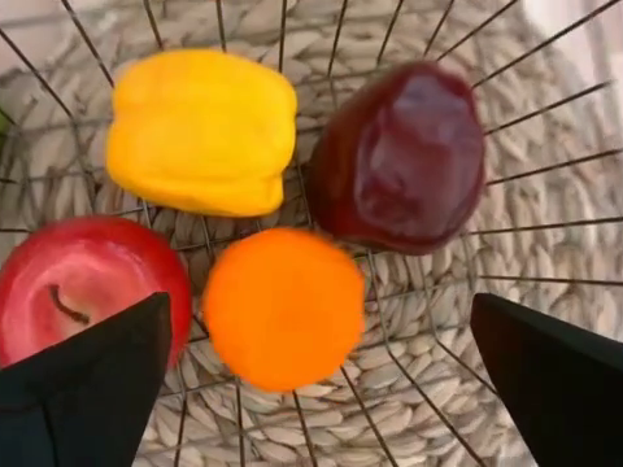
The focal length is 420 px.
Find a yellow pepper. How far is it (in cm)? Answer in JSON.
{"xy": [201, 130], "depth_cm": 16.1}
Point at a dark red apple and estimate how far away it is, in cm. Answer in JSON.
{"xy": [404, 155], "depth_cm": 16.9}
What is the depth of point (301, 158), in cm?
23.6
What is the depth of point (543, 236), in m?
0.251
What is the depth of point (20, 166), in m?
0.219
